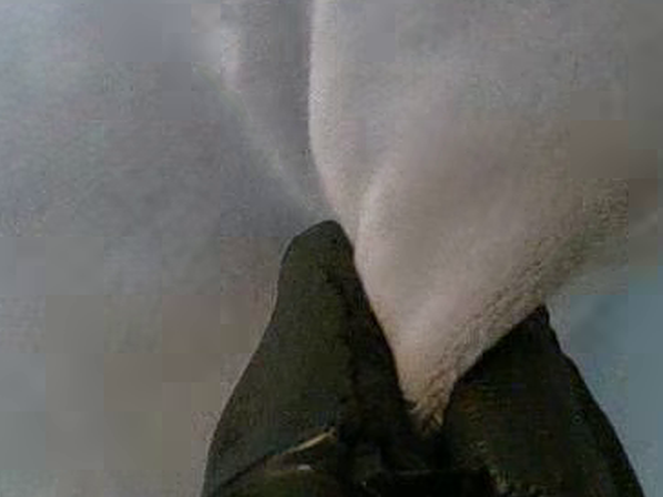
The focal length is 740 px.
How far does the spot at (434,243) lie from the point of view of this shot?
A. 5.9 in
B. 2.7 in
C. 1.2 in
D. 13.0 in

B.

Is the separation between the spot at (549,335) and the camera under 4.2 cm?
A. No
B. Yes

A.

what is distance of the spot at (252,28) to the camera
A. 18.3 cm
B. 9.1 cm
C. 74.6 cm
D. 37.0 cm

B.

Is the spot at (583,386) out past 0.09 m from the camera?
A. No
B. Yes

A.

